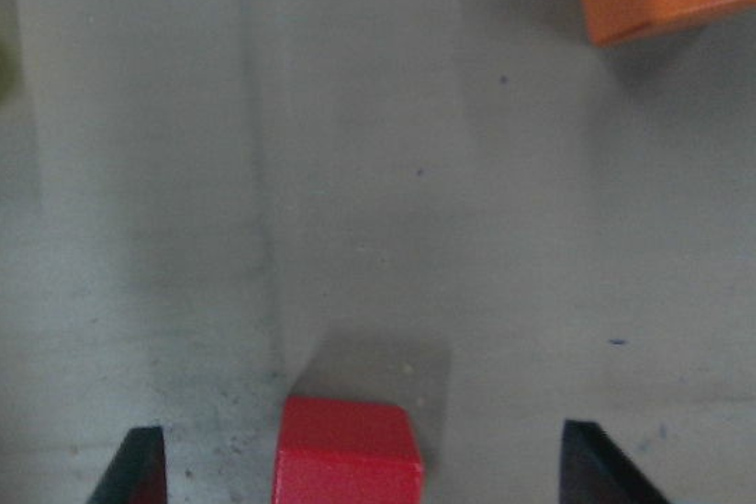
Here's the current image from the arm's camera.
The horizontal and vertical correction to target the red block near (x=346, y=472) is 0.00 metres left and 0.04 metres down.
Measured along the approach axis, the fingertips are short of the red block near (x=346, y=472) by 0.05 metres.
